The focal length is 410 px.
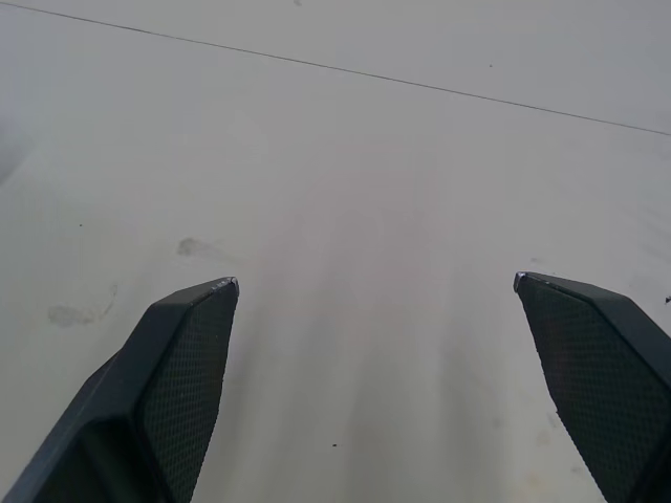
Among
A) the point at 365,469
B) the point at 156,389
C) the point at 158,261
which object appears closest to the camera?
the point at 156,389

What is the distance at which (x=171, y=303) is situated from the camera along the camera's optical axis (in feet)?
0.248

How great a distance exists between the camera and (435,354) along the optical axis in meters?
0.153

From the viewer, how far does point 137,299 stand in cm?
16.1

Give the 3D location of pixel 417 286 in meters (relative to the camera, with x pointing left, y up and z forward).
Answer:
(-0.033, -0.014, 0.170)

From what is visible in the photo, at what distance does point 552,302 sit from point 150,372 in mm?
77

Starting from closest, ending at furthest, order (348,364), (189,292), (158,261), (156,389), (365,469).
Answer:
(156,389), (189,292), (365,469), (348,364), (158,261)

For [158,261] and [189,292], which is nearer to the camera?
[189,292]

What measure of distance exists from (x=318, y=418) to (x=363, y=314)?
43 millimetres

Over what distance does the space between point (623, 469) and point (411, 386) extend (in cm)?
8.5

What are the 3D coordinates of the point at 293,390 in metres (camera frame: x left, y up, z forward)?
(0.015, -0.048, 0.142)

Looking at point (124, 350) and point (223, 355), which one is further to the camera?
point (223, 355)

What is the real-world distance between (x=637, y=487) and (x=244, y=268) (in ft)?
0.459

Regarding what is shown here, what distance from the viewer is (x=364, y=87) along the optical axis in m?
0.250

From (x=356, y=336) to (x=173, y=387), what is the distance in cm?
9.8

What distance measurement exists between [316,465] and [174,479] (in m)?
0.072

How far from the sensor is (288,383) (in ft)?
0.470

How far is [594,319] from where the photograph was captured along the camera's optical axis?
7.1 centimetres

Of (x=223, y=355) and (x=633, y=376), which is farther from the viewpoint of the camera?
(x=223, y=355)

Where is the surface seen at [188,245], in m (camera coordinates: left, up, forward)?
(0.064, 0.002, 0.176)

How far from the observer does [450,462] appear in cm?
13.1

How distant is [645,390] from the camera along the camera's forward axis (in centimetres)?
6.0

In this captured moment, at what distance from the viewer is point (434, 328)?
0.159 meters
